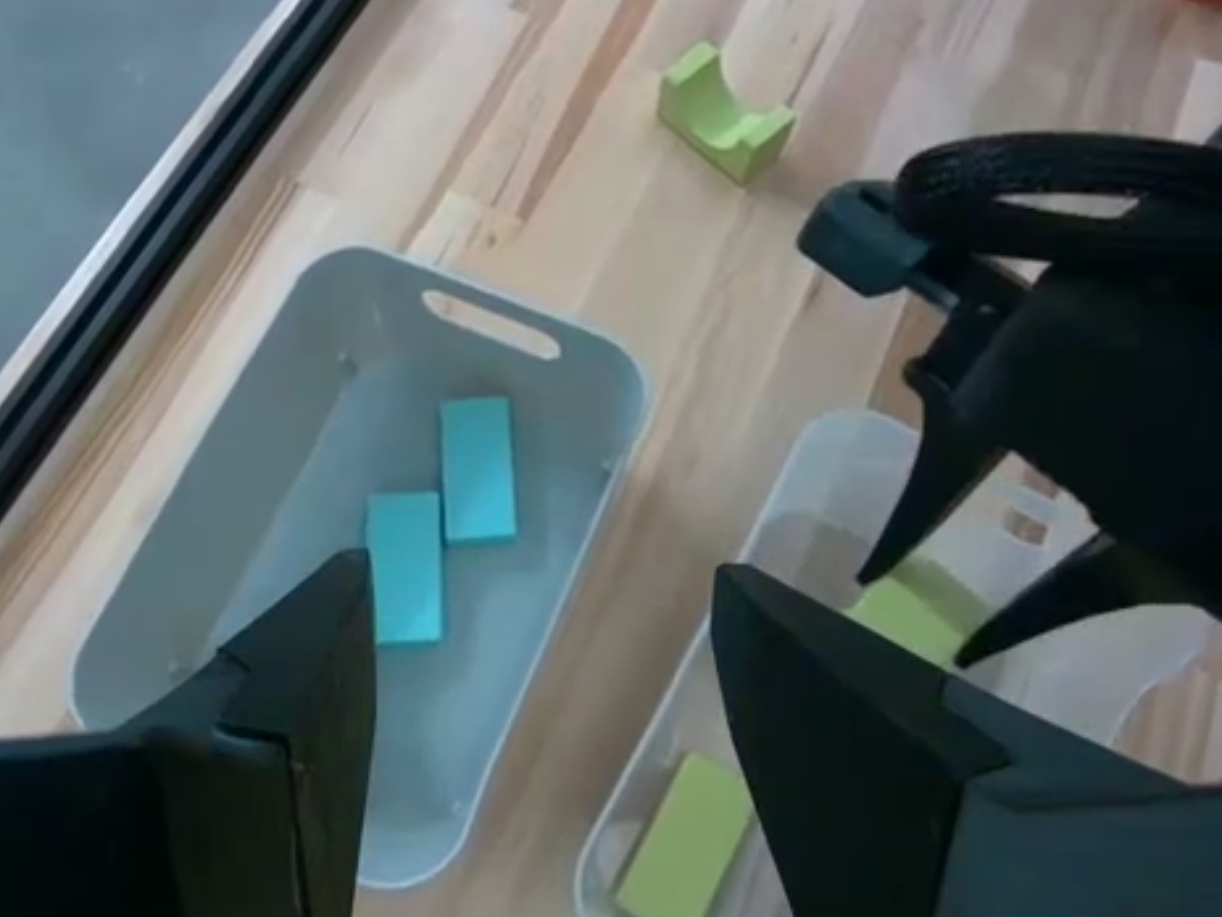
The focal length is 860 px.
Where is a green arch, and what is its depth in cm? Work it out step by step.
Location: (725, 104)
Edges: (669, 66), (775, 157)
Size in the image = √((775 − 669)² + (157 − 66)²) = 140 px
Real size ≈ 6.7 cm
Distance = focal length × real size / size in the image = 860 × 6.7 / 140 = 41.2 cm
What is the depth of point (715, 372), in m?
0.389
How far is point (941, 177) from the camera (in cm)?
19.3
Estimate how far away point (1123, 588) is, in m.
0.206
